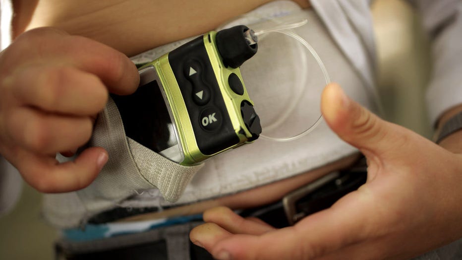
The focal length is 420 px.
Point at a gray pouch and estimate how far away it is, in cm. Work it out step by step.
Pixel: (131, 166)
Edge pixels: (89, 144), (182, 192)
Apparent span = sqrt((182 - 89)**2 + (192 - 144)**2) = 105 px
Real span ~ 4.8 cm
Distance from the camera = focal length * real span / apparent span = 420 * 4.8 / 105 = 19.2 cm
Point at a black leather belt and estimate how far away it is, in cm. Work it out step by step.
Pixel: (311, 196)
Edge pixels: (243, 216), (367, 171)
Apparent span = sqrt((367 - 243)**2 + (216 - 171)**2) = 132 px
Real span ~ 7.3 cm
Distance from the camera = focal length * real span / apparent span = 420 * 7.3 / 132 = 23.2 cm
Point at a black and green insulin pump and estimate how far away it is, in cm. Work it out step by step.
Pixel: (194, 98)
Edge pixels: (140, 143), (256, 44)
Apparent span = sqrt((256 - 140)**2 + (143 - 44)**2) = 153 px
Real span ~ 6.6 cm
Distance from the camera = focal length * real span / apparent span = 420 * 6.6 / 153 = 18.1 cm
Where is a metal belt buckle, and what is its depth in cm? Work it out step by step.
Pixel: (302, 193)
Edge pixels: (285, 214), (337, 171)
Apparent span = sqrt((337 - 285)**2 + (214 - 171)**2) = 67 px
Real span ~ 3.7 cm
Distance from the camera = focal length * real span / apparent span = 420 * 3.7 / 67 = 23.2 cm
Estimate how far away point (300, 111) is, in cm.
22.2
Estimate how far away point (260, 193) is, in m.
0.234
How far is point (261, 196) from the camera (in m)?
0.235
